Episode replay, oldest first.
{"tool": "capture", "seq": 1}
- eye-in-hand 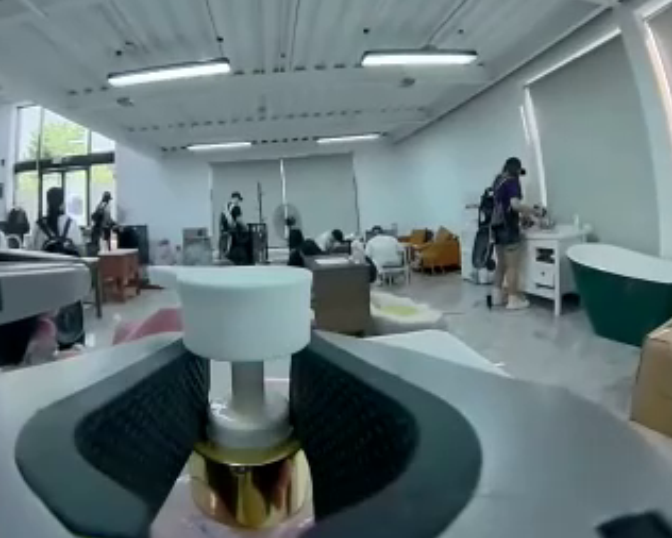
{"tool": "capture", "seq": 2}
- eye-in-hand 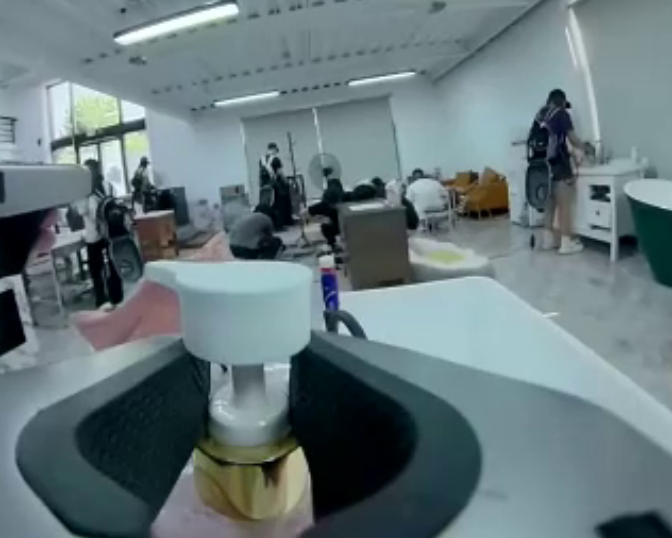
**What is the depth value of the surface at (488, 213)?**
The depth is 508 centimeters.

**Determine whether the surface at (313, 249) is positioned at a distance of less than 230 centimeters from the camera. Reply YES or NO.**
NO

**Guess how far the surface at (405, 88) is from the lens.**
506 centimeters or so.

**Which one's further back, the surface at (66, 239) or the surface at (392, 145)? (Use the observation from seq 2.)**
It's the surface at (392, 145).

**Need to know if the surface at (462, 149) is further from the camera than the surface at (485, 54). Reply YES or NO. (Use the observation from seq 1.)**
YES

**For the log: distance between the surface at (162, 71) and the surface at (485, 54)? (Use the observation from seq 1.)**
Estimated: 364 centimeters.

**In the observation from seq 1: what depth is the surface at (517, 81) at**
Around 348 centimeters.

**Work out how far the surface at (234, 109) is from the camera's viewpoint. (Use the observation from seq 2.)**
Looks like 488 centimeters.

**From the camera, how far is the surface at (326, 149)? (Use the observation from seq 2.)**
That's 527 centimeters.

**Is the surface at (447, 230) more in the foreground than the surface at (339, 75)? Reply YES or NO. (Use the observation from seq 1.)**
NO

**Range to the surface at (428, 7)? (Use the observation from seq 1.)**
The camera is 217 centimeters from the surface at (428, 7).

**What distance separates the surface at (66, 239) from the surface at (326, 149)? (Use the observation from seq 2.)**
It's about 421 centimeters.

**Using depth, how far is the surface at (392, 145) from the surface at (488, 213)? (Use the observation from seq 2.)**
approx 193 centimeters

